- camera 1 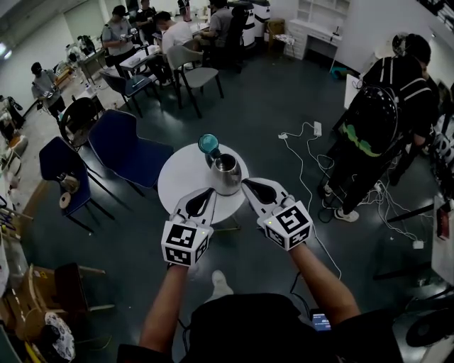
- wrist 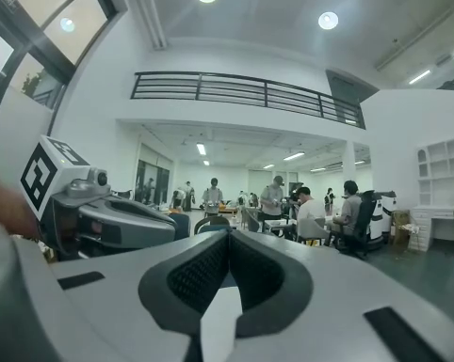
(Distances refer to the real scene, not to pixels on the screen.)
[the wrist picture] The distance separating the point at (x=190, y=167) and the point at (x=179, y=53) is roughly 4.8 m.
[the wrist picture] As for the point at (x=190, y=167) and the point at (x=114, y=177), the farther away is the point at (x=190, y=167).
